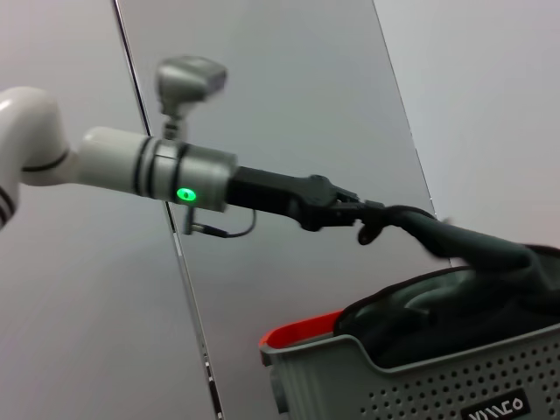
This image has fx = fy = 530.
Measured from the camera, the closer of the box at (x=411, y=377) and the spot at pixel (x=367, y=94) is the box at (x=411, y=377).
